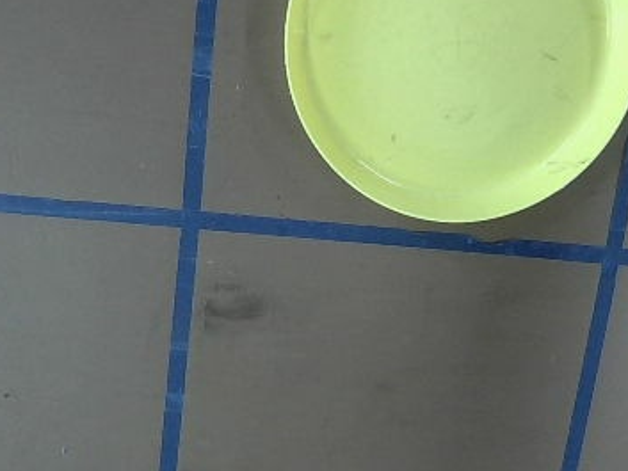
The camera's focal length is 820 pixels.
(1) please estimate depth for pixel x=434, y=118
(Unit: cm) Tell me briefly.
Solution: The image puts pixel x=434, y=118 at a depth of 43.5 cm.
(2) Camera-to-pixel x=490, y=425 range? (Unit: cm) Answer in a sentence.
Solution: Seen from the camera, pixel x=490, y=425 lies at a depth of 48.8 cm.
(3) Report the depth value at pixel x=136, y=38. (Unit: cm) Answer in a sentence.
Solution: Relative to the camera, pixel x=136, y=38 sits at a depth of 41.5 cm.
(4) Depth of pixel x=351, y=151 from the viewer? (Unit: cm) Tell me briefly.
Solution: The camera is separated from pixel x=351, y=151 by 43.3 cm.
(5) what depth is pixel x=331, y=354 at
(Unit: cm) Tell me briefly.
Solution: Looking through the camera, pixel x=331, y=354 is about 46.8 cm away.
